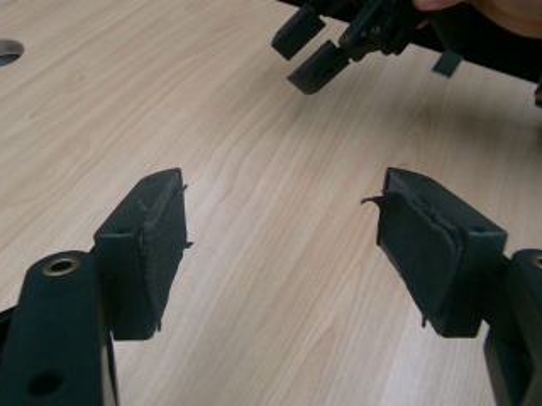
Compute the depth of the table located at (x=154, y=109) in camera coordinates. In centimetres, please. Leave out the unit. Answer: 32.4
What's the camera depth reading for the spot at pixel (x=541, y=173) (centimetres)? Leave out the unit. Answer: 31.2
The spot at pixel (x=261, y=361) to the table located at (x=154, y=109), how far (centimetres)? Leave out the unit. Answer: 23.0
Please identify which of the spot at pixel (x=261, y=361) and the spot at pixel (x=241, y=92) is nearest the camera. Answer: spot at pixel (x=261, y=361)
